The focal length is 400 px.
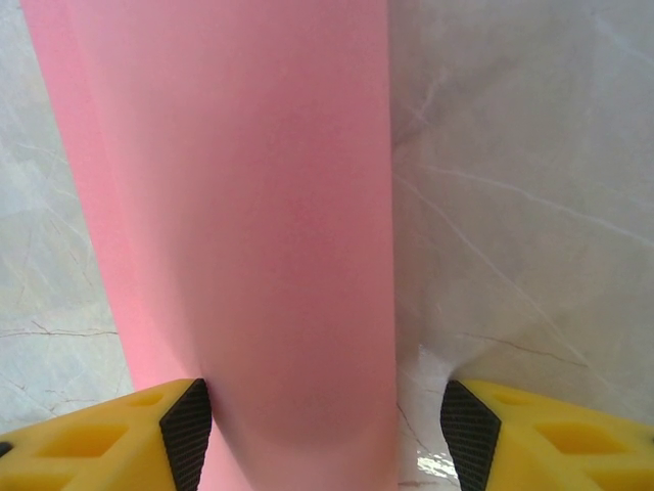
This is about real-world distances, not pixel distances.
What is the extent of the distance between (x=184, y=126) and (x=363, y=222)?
1.53 inches

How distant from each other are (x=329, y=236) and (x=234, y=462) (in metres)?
0.065

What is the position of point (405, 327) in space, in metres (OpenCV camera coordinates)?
(0.018, 0.017, 0.086)

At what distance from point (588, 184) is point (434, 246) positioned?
1.04 inches

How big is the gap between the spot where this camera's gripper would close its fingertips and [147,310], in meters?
0.051

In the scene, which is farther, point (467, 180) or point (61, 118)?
point (61, 118)

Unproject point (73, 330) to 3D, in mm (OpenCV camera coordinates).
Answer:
(-77, 26, 124)

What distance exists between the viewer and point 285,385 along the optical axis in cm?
8.9

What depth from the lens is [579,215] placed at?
0.216 ft

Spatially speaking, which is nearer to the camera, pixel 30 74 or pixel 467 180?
pixel 467 180

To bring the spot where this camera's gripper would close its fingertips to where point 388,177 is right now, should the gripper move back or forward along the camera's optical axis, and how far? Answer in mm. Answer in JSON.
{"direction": "back", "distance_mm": 18}

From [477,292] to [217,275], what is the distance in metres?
0.053

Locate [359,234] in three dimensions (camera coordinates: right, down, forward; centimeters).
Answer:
(0.7, -0.2, 7.9)

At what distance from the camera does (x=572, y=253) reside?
68 mm

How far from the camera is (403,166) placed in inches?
2.87

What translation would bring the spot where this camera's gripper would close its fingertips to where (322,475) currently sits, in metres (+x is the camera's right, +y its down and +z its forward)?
(-0.001, 0.021, 0.005)

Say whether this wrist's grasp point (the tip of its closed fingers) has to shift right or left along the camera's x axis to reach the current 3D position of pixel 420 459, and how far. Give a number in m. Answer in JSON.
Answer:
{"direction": "right", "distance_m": 0.023}

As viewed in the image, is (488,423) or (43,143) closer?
(488,423)

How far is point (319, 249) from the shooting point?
8.0cm

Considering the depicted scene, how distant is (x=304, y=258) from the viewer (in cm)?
8.0

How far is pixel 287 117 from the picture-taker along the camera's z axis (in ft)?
0.237

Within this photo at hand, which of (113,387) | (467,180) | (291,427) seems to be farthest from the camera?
(113,387)

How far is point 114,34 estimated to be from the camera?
7.7cm

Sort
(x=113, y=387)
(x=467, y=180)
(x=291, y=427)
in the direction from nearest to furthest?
(x=467, y=180), (x=291, y=427), (x=113, y=387)

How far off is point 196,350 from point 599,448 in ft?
0.261

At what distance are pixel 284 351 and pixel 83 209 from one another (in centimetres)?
6.5

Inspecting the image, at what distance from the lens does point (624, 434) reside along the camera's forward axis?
0.064 meters
